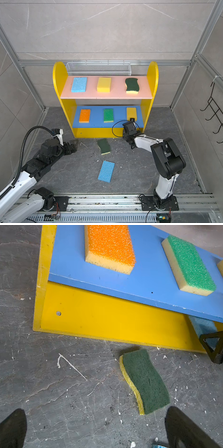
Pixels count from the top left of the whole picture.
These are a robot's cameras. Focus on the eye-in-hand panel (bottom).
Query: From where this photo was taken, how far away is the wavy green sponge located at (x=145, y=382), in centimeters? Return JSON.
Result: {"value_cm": 32.3}
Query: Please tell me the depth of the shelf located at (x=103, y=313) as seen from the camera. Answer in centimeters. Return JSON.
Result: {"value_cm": 35.9}
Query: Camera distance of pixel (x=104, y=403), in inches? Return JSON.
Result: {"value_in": 11.5}
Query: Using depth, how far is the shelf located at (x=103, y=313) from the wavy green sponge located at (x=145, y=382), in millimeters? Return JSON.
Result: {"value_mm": 160}
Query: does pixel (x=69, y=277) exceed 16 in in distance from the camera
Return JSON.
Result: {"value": false}
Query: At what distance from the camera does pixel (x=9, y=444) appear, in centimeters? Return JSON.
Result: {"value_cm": 7.7}
